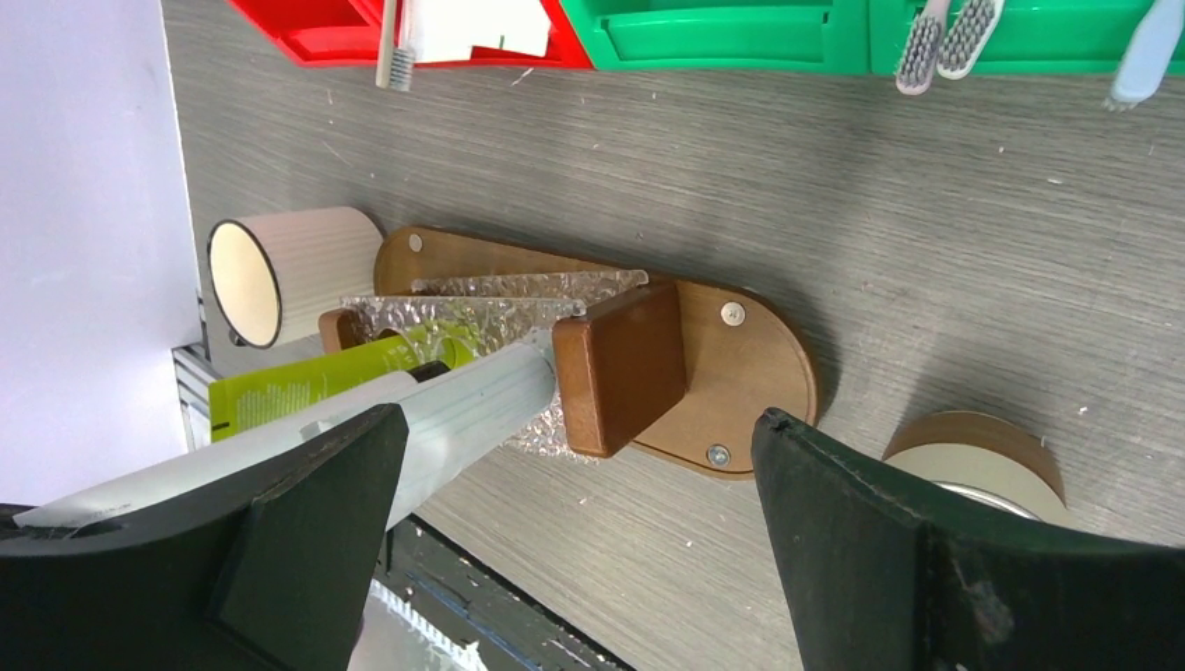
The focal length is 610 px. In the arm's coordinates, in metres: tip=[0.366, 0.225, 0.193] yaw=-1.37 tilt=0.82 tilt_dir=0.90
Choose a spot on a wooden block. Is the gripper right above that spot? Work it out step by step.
Wooden block: pixel (619, 345)
Spot straight below the gripper: (771, 303)
Error right in the image ≈ -0.044 m
Error up in the image ≈ -0.012 m
Image right, in the arm's axes = (cos(yaw), sin(yaw)) = (cos(-1.37), sin(-1.37)) = (0.199, -0.980)
Image up, in the arm's axes = (-sin(yaw), cos(yaw)) = (0.980, 0.199)
Move = error right · image right + error up · image up = -0.044 · (0.199, -0.980) + (-0.012) · (0.980, 0.199) = (-0.021, 0.041) m
New position = tip + move = (0.366, 0.225) + (-0.021, 0.041) = (0.345, 0.266) m
Length of the move = √((-0.021)² + 0.041²) = 0.046 m
Lined up (within 0.02 m)? 0.046 ≥ 0.02, so no
